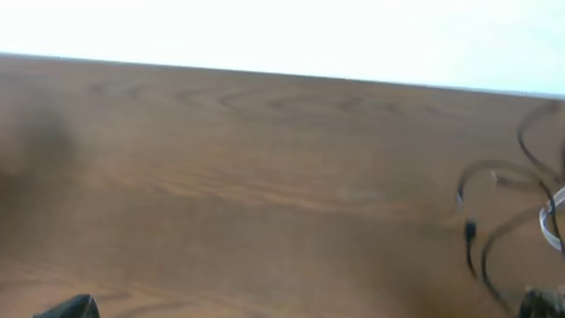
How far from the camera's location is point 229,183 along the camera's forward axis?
70.6 centimetres

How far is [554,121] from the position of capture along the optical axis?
75.5cm

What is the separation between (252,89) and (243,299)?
0.464 meters

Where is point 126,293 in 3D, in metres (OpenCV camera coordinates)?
(-0.219, 0.189, 0.579)

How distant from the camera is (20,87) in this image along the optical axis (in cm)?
94.3

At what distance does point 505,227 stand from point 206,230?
0.458 meters

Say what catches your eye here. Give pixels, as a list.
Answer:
- black cables (554, 209)

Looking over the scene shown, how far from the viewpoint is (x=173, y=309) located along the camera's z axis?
557mm

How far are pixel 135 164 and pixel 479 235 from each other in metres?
0.588

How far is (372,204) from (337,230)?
7.6 cm

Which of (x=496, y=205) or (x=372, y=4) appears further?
(x=372, y=4)

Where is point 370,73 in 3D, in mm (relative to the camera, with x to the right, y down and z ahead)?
(182, -175, 851)

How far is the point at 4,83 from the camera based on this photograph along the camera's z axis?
955mm

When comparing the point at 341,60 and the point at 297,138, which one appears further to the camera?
the point at 341,60

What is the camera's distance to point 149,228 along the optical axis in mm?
653

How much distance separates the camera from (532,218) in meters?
0.613

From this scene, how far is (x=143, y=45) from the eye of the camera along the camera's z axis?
916mm

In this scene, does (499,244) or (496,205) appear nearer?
(499,244)
